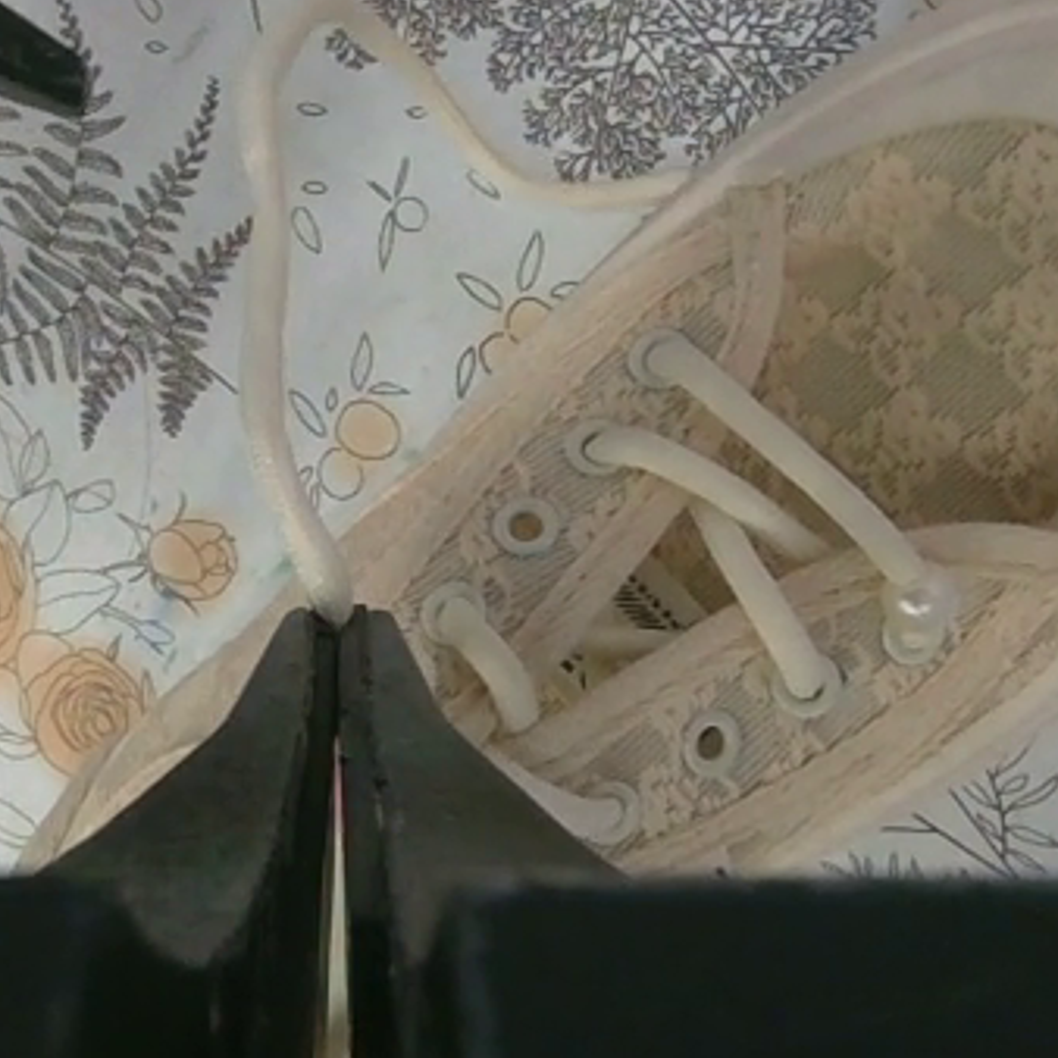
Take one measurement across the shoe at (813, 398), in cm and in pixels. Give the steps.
True size ≈ 10.7 cm
Opposite edges: (805, 90), (827, 848)
Size in pixels = √((827 − 805)² + (848 − 90)²) = 758 px
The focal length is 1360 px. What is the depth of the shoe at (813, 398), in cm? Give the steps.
Depth = focal length × true size / size in pixels = 1360 × 10.7 / 758 = 19.2 cm
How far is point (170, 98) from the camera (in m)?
0.27
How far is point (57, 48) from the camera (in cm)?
14.6
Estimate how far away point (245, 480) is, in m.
0.27
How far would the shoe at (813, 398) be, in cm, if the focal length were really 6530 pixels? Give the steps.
Depth = focal length × true size / size in pixels = 6530 × 10.7 / 758 = 92.2 cm
